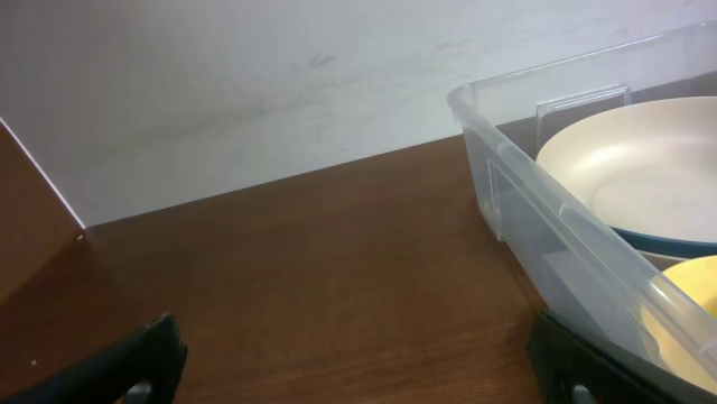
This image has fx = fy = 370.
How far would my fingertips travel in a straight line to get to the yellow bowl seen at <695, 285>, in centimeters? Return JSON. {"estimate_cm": 22.2}
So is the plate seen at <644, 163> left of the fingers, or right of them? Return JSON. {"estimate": "right"}
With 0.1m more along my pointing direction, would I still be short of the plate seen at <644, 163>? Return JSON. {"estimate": true}
